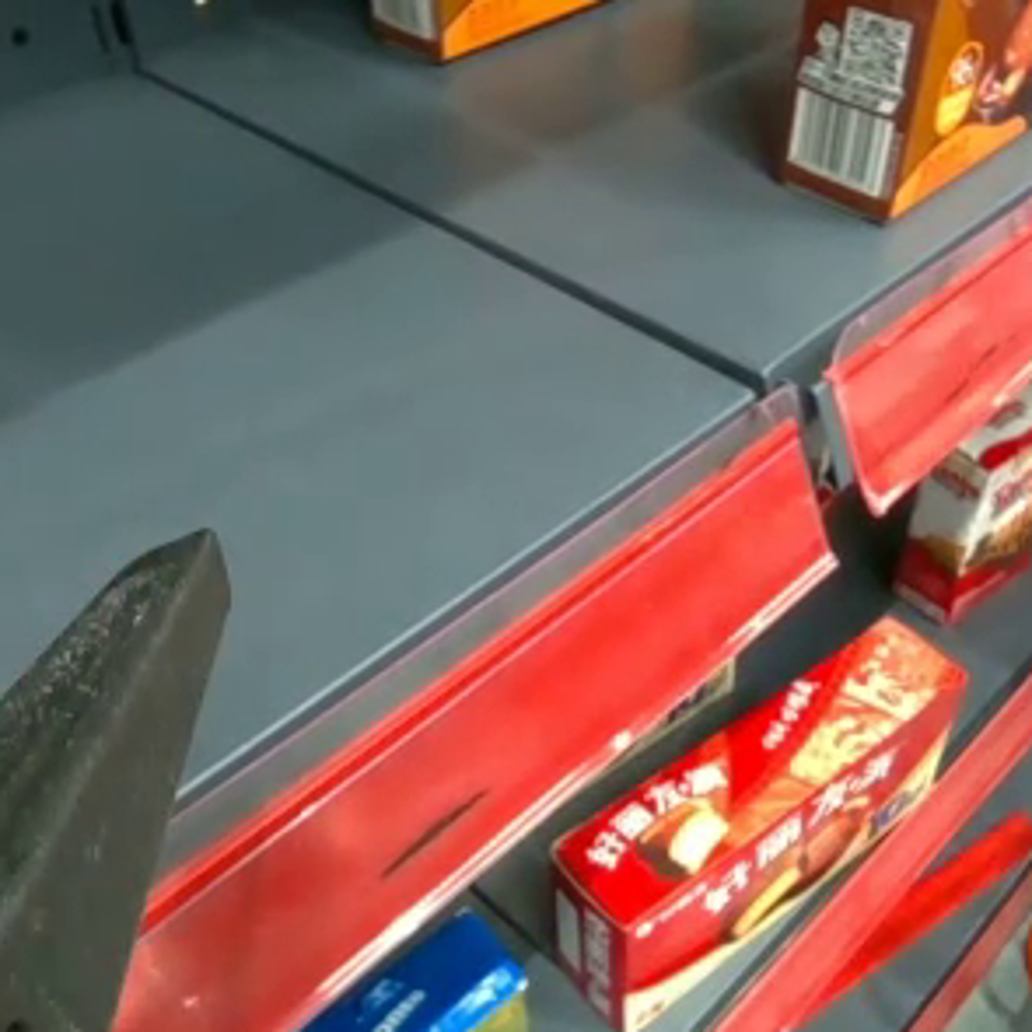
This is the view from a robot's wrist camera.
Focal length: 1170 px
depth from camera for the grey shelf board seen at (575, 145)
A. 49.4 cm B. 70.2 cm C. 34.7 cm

C

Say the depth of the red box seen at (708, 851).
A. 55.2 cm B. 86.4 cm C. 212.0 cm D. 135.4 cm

A

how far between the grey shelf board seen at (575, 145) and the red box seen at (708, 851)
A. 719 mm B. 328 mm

B

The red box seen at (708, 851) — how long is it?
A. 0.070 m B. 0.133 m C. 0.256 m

C

